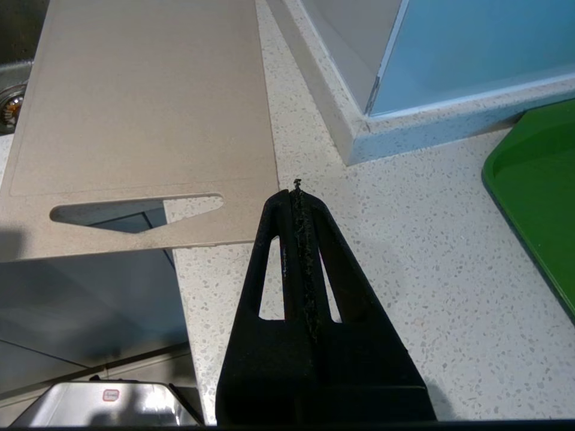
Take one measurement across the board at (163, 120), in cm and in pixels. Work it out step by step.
True span ≈ 24.5 cm
Edge pixels: (16, 132), (269, 112)
Apparent span = sqrt((269 - 16)^2 + (132 - 112)^2) = 254 px
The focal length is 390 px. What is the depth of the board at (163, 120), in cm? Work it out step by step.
Depth = focal length * true span / apparent span = 390 * 24.5 / 254 = 37.6 cm
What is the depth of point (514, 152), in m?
0.342
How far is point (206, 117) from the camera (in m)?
0.375
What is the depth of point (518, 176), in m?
0.347
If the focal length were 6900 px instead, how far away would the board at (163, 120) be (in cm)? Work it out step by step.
Depth = focal length * true span / apparent span = 6900 * 24.5 / 254 = 665.6 cm
